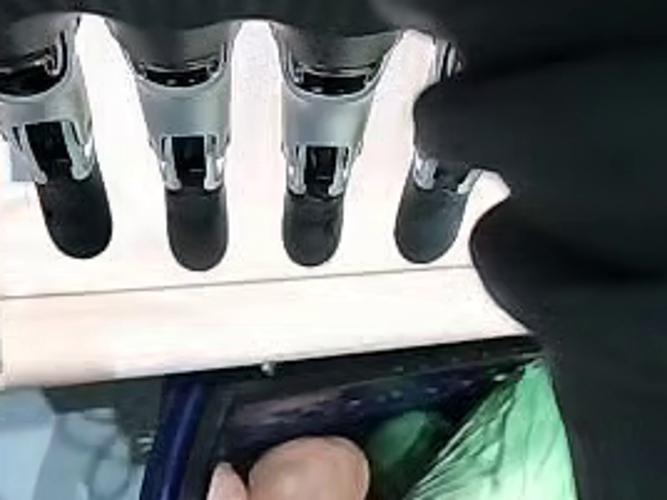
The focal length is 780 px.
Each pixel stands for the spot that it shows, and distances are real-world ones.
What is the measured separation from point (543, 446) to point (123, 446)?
372 millimetres

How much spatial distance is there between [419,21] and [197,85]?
8.8 cm

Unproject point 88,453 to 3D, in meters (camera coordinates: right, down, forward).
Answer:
(-0.212, 0.173, 0.639)

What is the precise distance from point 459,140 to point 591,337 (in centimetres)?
1.9

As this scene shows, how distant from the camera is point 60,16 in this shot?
0.115 m

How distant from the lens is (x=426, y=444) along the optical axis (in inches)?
20.30

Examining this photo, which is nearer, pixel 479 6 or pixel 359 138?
pixel 479 6

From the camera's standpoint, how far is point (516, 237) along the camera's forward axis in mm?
64

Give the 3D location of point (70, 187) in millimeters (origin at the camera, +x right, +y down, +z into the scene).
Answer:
(-53, -12, 159)

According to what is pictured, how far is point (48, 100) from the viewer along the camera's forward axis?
0.138 meters

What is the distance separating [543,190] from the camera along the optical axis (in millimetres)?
60

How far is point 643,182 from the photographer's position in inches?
2.09

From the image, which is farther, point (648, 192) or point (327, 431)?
point (327, 431)

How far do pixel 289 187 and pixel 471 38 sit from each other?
0.116 m

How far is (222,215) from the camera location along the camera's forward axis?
0.185 m

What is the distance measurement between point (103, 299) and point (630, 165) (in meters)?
0.230

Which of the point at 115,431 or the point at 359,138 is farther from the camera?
the point at 115,431

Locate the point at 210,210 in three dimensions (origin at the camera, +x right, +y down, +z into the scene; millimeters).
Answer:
(-28, -9, 180)

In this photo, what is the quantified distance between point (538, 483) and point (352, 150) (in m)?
0.331

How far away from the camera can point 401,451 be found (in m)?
0.512

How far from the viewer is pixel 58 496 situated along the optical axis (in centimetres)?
61.9

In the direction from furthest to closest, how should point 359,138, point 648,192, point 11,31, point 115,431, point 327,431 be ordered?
point 115,431 → point 327,431 → point 359,138 → point 11,31 → point 648,192

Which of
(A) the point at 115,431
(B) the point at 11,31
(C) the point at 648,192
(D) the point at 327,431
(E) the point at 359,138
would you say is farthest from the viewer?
(A) the point at 115,431
